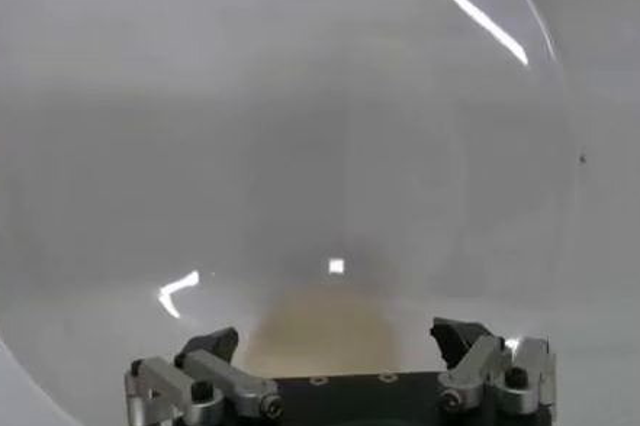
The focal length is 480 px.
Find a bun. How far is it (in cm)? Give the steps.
Position in the image: (330, 328)
Opposite edges: (253, 332), (396, 332)
Size in the image = 396 - 253 = 143 px
Physical size ≈ 8.0 cm
Depth = focal length * physical size / size in the image = 480 * 8.0 / 143 = 26.9 cm
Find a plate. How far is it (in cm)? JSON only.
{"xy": [248, 136], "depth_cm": 25.0}
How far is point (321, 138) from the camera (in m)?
0.257
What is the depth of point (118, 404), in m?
0.245
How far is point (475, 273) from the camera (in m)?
0.275
